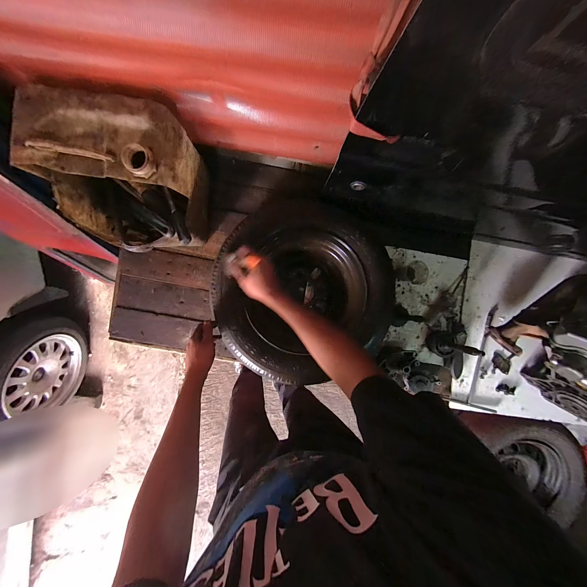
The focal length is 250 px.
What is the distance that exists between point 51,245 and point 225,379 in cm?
95.8

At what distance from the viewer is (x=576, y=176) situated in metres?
0.67

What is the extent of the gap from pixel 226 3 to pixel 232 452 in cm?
84.3

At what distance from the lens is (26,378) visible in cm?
107.6

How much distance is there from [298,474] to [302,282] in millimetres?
511

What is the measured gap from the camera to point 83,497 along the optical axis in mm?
1380

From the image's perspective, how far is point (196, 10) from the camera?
32.7cm

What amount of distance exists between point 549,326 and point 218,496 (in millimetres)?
960

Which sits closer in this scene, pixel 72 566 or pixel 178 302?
pixel 178 302

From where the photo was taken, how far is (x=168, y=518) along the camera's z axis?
1.206 ft

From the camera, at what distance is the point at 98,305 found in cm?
140.1

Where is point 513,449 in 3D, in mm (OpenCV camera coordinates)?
(858, 609, 963)

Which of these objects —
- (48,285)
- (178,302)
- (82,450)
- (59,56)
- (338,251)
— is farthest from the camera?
(82,450)

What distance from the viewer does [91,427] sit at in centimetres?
140.5

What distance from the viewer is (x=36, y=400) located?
113.4cm

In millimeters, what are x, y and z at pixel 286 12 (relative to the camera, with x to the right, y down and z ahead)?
(-10, -364, 319)

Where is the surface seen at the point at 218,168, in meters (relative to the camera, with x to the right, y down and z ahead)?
(-0.242, -0.403, 0.796)

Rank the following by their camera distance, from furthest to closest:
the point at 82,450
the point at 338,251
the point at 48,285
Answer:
the point at 82,450 > the point at 48,285 > the point at 338,251

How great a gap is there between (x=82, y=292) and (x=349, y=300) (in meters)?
1.46

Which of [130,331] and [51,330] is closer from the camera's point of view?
[130,331]

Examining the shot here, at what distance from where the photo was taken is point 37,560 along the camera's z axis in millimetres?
1329

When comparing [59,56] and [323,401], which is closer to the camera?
[59,56]

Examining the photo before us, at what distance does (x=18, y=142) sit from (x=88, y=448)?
1.62 meters
